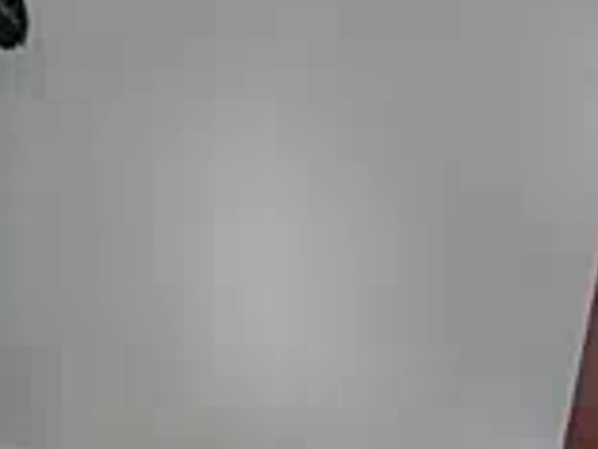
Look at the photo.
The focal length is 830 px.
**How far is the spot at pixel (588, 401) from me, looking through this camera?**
Somewhere near 2829 millimetres.

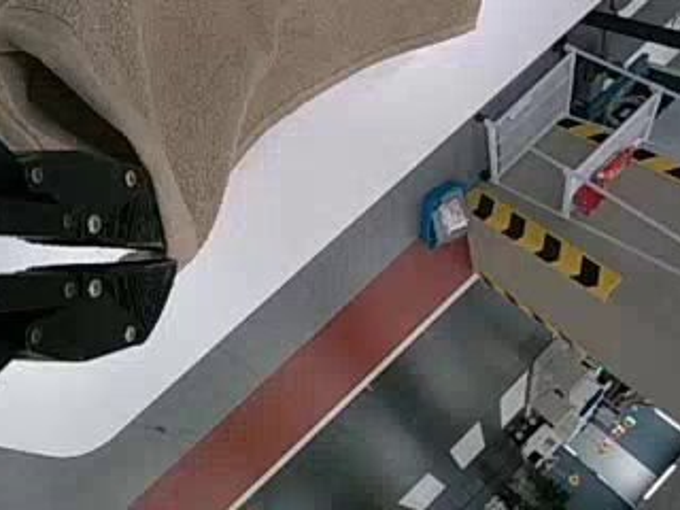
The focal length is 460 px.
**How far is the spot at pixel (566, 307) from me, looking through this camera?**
Somewhere near 2319 millimetres.

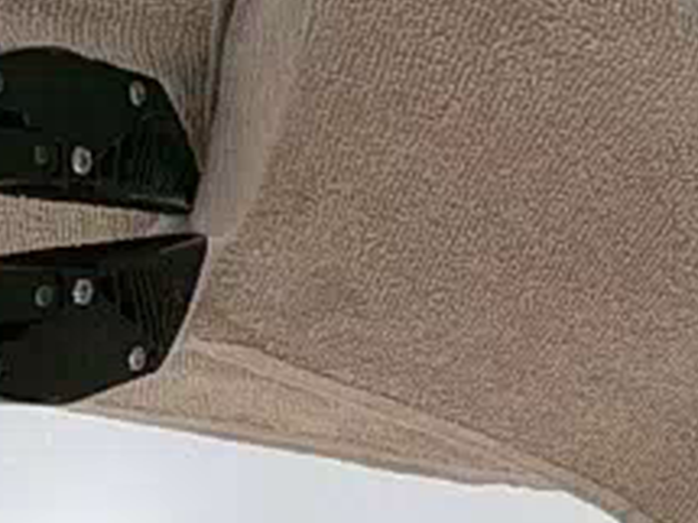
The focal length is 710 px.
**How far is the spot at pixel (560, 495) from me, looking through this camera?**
Somewhere near 297 millimetres.

